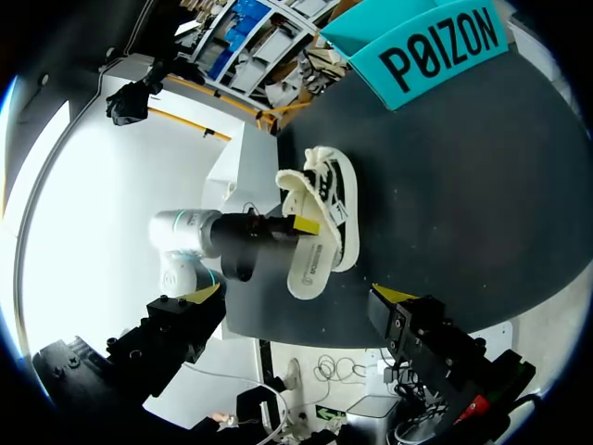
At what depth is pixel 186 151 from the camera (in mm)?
1654

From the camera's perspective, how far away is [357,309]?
0.30 m

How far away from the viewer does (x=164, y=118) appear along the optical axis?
153.0 centimetres

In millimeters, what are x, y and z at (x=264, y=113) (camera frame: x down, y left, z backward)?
(-1241, 390, -2016)

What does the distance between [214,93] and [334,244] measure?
2126 millimetres

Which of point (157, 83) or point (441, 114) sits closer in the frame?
point (441, 114)

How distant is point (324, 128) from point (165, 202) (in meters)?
1.55

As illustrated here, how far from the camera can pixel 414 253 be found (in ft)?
0.83

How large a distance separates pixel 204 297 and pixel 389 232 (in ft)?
0.94

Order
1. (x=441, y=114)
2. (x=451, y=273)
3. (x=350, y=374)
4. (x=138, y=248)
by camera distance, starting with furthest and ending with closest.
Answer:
(x=138, y=248)
(x=350, y=374)
(x=441, y=114)
(x=451, y=273)

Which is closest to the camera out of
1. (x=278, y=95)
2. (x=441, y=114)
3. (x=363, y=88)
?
(x=441, y=114)

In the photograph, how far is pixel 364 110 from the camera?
387 mm

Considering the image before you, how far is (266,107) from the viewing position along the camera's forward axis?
224.6 centimetres

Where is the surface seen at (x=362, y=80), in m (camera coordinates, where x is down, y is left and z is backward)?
(-0.378, -0.174, -0.408)

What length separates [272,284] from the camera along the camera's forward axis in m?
0.50

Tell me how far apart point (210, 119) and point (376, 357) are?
8.616ft

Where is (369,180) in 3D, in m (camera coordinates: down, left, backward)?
(-0.075, -0.134, -0.347)

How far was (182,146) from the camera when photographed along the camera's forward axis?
162.6 cm

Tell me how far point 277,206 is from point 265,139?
0.25 metres

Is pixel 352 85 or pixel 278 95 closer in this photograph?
pixel 352 85

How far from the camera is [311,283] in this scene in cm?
26.5

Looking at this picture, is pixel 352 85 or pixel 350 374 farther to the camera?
pixel 350 374

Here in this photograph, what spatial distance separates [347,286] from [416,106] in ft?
1.23
